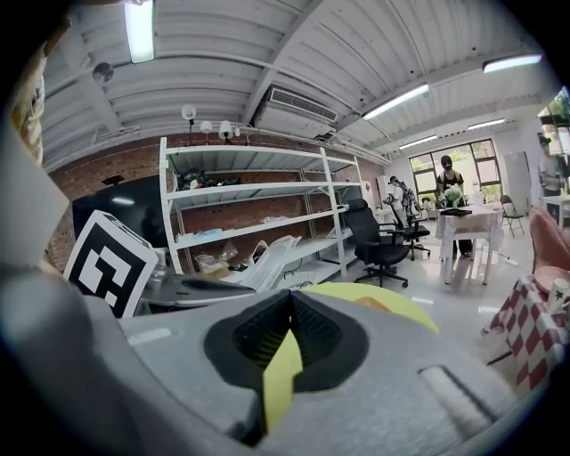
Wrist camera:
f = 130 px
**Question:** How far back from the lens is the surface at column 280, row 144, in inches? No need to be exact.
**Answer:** About 90 in.

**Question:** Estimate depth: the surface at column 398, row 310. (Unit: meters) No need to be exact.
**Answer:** The depth is 0.32 m.

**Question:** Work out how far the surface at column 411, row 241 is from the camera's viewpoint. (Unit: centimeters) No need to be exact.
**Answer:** The camera is 206 cm from the surface at column 411, row 241.

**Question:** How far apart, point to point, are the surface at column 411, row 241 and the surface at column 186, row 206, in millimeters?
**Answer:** Straight line: 3757 mm.

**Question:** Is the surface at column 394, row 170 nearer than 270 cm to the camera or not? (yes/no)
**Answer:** No

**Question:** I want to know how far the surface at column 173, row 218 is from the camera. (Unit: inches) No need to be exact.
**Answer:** The depth is 54 in.

